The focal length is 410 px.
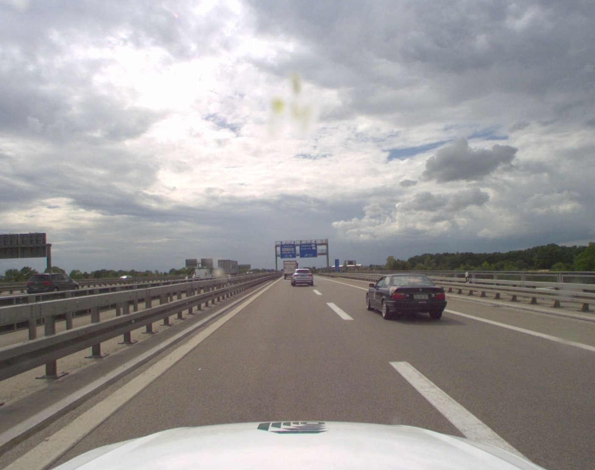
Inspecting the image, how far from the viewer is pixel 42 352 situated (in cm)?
470

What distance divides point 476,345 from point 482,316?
511 centimetres

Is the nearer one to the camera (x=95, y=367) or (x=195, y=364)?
(x=95, y=367)

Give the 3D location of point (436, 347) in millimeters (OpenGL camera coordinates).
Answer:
(2558, -2071, -7565)

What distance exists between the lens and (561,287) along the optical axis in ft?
50.1

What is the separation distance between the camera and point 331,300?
19260 mm

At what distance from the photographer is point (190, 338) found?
8918 mm

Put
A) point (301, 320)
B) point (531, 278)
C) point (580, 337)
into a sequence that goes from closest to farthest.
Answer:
1. point (580, 337)
2. point (301, 320)
3. point (531, 278)

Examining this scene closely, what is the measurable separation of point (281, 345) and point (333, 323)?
137 inches

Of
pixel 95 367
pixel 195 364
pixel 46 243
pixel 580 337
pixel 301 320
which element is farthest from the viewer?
pixel 46 243

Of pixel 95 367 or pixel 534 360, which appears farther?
pixel 534 360

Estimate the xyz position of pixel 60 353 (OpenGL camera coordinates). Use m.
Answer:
(-3.00, -1.47, -5.01)

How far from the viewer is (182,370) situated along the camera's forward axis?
6.02m

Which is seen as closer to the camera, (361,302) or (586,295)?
(586,295)

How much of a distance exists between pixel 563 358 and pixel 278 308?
10212 millimetres

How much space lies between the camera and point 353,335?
9.06 m

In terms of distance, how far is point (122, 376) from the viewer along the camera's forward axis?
5.66 metres

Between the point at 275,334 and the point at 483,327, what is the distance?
16.9ft

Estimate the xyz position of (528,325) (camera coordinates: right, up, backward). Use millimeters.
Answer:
(5735, -2243, -10330)

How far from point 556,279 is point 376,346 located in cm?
1145

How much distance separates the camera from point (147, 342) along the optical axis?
799 cm

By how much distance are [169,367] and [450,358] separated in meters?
4.51

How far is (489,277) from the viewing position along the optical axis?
68.2 feet
